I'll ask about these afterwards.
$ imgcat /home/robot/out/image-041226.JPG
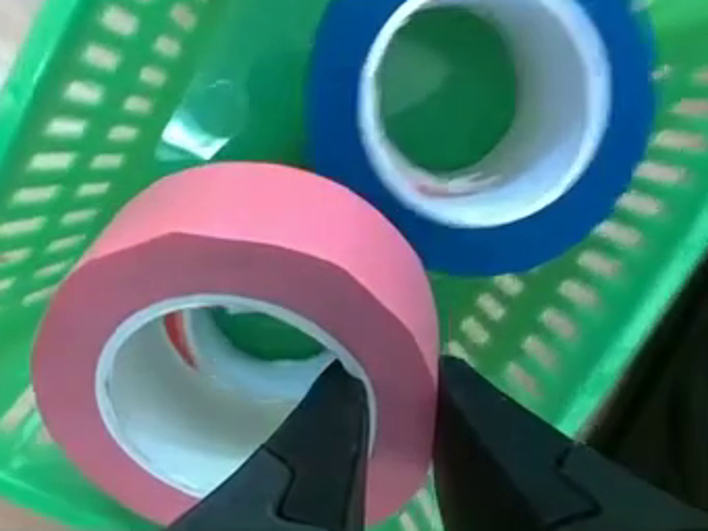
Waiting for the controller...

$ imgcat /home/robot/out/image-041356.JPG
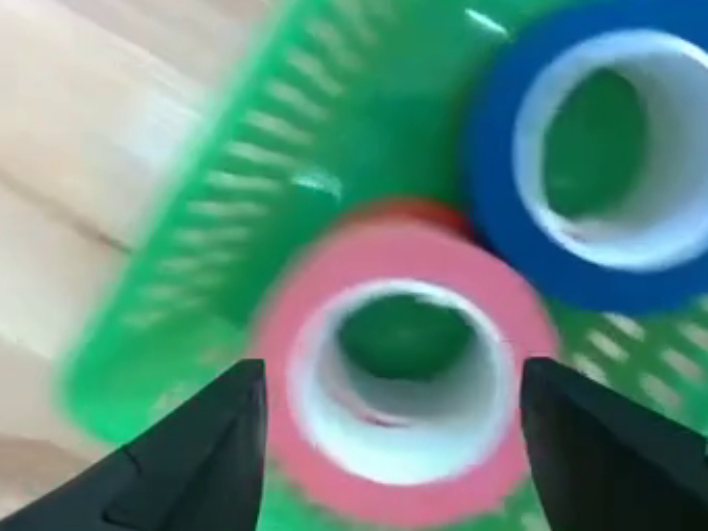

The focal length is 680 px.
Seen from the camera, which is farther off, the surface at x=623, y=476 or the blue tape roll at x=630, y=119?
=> That would be the blue tape roll at x=630, y=119.
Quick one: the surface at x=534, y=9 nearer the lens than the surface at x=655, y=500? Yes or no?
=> no
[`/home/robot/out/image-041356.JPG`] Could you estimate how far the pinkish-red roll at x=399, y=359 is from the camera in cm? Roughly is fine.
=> The depth is 19 centimeters.
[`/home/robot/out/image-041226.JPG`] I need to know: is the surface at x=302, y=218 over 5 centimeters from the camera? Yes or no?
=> yes
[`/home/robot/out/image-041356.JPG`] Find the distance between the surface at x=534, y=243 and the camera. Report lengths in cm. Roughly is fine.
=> It's 13 centimeters away.
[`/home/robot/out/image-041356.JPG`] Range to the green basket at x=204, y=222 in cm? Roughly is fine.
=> 18 centimeters.
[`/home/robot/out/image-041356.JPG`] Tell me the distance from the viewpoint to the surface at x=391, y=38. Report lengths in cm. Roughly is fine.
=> It's 18 centimeters away.
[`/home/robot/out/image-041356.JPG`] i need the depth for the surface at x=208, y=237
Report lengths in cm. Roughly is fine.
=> Estimated at 19 centimeters.
